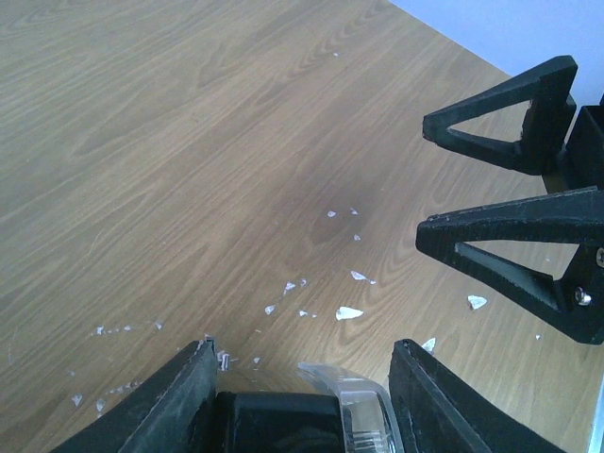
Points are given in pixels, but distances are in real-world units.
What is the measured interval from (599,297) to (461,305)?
0.195m

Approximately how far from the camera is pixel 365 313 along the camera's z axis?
0.987 feet

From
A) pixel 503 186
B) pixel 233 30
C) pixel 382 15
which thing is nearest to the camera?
pixel 503 186

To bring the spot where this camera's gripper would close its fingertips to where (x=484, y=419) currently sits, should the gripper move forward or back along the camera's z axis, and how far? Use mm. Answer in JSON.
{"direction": "back", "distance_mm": 39}

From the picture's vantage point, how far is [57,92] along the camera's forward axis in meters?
0.343

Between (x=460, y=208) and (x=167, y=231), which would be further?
(x=460, y=208)

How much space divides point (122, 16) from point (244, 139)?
0.212 m

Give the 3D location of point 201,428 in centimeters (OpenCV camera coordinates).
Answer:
(-2.2, 4.4, 8.2)

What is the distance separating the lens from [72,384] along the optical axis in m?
0.240

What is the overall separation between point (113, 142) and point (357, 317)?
0.262m

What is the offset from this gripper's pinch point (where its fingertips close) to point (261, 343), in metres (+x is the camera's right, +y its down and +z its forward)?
(-0.030, 0.050, 0.180)

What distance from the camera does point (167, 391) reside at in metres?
0.067

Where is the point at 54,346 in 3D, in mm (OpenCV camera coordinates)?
(-167, 79, 248)

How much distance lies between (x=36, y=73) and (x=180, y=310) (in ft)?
0.904

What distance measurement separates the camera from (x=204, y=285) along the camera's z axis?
0.287m

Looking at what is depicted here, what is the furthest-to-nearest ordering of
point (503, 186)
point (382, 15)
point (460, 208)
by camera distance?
point (382, 15) → point (503, 186) → point (460, 208)

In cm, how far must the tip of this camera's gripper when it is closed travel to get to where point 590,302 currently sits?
11.5

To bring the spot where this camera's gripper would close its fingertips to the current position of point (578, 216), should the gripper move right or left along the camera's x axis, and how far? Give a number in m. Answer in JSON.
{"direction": "right", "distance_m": 0.090}

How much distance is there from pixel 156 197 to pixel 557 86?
0.288 meters

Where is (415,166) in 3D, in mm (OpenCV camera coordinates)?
(120, -66, 385)

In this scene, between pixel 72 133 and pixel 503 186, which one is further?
pixel 503 186

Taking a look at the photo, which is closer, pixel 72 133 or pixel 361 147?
pixel 72 133

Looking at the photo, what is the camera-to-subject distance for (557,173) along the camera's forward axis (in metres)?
0.206

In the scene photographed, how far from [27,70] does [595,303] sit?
462 millimetres

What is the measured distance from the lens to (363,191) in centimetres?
35.7

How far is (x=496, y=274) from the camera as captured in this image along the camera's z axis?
151mm

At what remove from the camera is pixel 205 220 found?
0.312 metres
